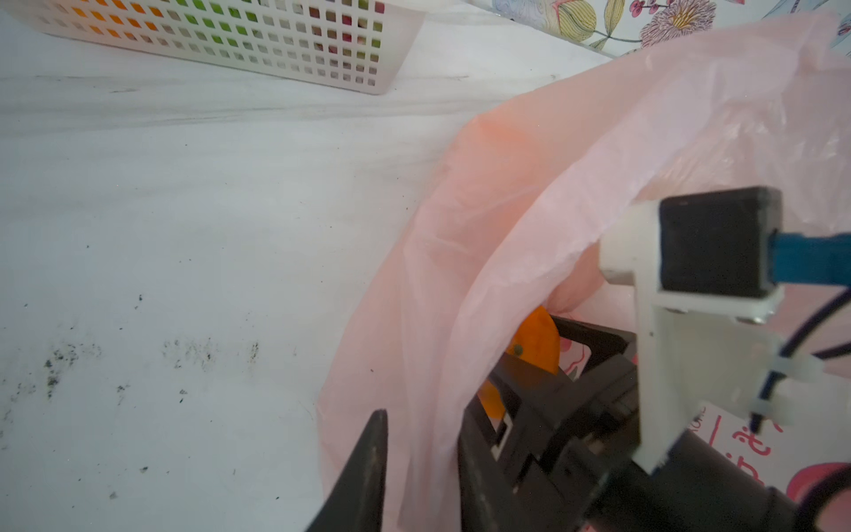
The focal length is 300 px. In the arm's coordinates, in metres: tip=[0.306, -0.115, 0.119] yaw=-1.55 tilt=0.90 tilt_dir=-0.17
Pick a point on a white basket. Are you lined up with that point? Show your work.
White basket: at (338, 43)
Going straight down, the gripper lands at: (419, 427)
Gap right in the picture ≈ -0.050 m
Gap up in the picture ≈ 0.234 m
Picture right, in the arm's axes = (cos(yaw), sin(yaw)) = (cos(-1.55), sin(-1.55)) = (0.021, -1.000)
Picture up, in the arm's axes = (-sin(yaw), cos(yaw)) = (1.000, 0.021)
Move = gap right × picture right + gap up × picture up = -0.050 × (0.021, -1.000) + 0.234 × (1.000, 0.021) = (0.233, 0.055) m
Goal = tip + move = (0.306, -0.115) + (0.233, 0.055) = (0.539, -0.060) m
Length of the move = √(0.233² + 0.055²) = 0.239 m
Lined up (within 0.02 m)? 0.239 ≥ 0.02, so no
